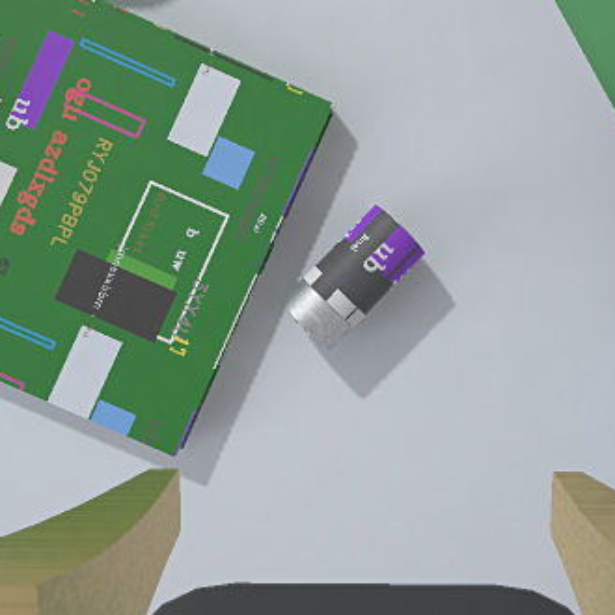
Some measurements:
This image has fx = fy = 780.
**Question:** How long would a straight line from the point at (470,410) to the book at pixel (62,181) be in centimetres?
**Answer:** 17.5 centimetres

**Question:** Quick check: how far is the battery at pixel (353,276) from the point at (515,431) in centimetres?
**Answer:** 9.1 centimetres

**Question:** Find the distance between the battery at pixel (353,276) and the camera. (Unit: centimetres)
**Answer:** 27.6 centimetres

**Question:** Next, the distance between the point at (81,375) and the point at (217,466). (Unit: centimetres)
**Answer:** 6.1 centimetres

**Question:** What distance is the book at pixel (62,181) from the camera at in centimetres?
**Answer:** 29.2 centimetres

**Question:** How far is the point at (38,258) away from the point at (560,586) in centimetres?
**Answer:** 23.2 centimetres

